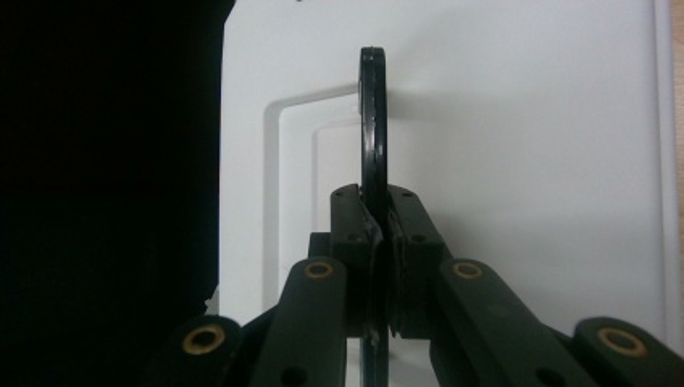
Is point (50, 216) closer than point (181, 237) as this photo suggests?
Yes

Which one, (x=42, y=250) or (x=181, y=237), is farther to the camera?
(x=181, y=237)

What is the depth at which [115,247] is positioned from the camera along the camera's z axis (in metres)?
0.884

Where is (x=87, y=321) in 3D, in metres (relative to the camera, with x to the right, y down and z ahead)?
(-0.605, 0.308, 0.831)

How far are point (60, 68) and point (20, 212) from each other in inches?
12.52

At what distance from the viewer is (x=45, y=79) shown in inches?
27.81

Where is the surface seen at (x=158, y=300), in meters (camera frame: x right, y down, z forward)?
(-0.502, 0.296, 0.959)

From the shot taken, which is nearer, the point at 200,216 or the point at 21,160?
the point at 21,160

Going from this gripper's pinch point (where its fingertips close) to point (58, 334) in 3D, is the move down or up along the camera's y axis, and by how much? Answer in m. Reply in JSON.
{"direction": "down", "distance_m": 0.319}

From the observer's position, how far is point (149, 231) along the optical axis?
93.9cm

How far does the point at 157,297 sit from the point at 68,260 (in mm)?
236

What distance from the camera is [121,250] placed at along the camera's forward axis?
895 millimetres

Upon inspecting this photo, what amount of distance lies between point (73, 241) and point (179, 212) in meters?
0.250

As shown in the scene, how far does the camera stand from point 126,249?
35.55 inches

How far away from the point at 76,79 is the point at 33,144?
162 mm

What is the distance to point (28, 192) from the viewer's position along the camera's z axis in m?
0.746

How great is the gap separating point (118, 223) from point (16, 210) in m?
0.194

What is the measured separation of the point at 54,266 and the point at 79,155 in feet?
0.852

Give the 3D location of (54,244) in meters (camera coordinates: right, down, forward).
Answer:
(-0.652, 0.116, 0.789)

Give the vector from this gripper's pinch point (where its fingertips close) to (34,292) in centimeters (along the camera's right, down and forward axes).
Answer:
(-68.1, 21.2, 65.1)

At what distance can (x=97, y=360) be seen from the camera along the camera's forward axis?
2.649 feet

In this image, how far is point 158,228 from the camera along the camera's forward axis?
3.134 ft

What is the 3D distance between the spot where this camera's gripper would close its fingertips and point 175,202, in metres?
0.979

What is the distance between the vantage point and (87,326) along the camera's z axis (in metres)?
0.831
